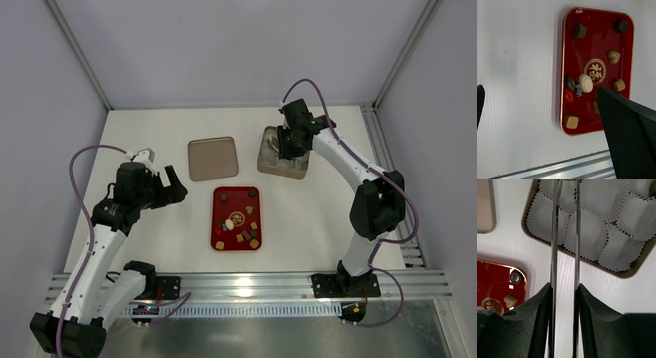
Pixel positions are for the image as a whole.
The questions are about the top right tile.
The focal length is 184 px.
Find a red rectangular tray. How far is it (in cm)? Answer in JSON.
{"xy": [600, 43], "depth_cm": 37.3}
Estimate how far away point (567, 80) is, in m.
0.343
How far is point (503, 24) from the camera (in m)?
0.297
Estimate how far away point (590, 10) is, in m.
0.339
